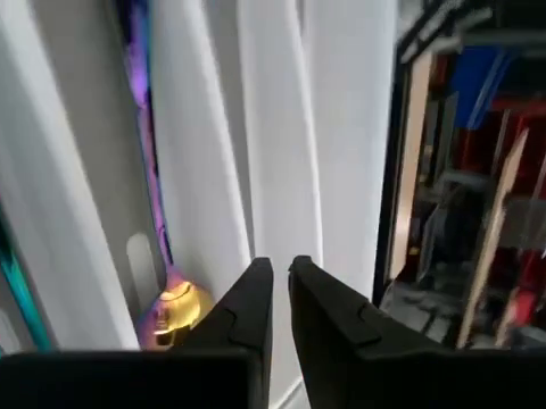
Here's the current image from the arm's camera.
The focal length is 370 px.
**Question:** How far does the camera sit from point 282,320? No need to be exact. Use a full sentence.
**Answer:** The camera is separated from point 282,320 by 0.23 m.

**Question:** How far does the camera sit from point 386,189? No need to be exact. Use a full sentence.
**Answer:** The camera is separated from point 386,189 by 0.35 m.

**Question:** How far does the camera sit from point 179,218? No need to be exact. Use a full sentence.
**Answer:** The camera is separated from point 179,218 by 0.16 m.

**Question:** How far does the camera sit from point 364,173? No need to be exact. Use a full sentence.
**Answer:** The camera is separated from point 364,173 by 0.24 m.

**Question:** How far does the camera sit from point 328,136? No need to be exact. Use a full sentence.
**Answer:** The camera is separated from point 328,136 by 0.24 m.

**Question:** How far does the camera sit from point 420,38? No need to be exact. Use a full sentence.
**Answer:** The camera is separated from point 420,38 by 0.28 m.

